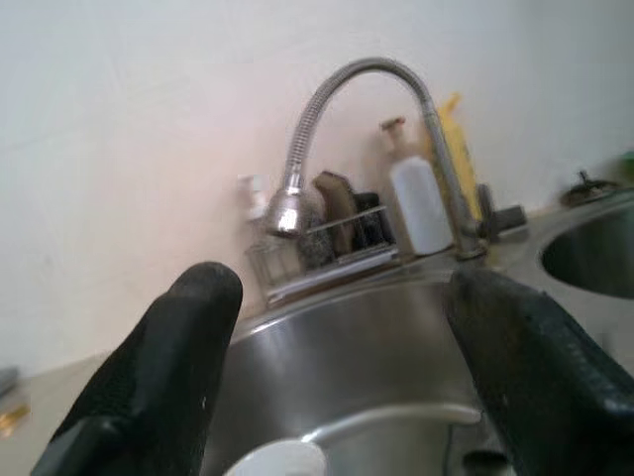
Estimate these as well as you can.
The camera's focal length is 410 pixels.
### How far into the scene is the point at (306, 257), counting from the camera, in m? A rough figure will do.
0.56

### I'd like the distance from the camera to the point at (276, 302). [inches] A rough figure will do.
22

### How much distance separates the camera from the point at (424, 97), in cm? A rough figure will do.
47

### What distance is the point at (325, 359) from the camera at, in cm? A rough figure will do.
51

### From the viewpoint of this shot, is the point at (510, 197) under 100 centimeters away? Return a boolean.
true

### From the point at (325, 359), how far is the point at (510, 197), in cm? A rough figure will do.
36

